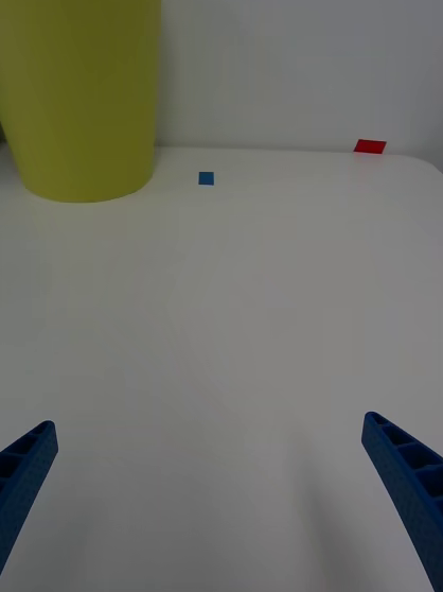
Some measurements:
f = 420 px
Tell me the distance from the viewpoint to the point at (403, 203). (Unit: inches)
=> Maybe 19.6 in.
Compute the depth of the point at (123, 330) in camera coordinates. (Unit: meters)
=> 0.308 m, roughly.
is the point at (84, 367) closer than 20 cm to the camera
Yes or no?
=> no
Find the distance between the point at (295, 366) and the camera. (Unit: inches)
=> It's roughly 11.4 in from the lens.
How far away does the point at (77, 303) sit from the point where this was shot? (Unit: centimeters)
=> Approximately 32.8 cm.
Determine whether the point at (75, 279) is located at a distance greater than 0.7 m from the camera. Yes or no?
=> no
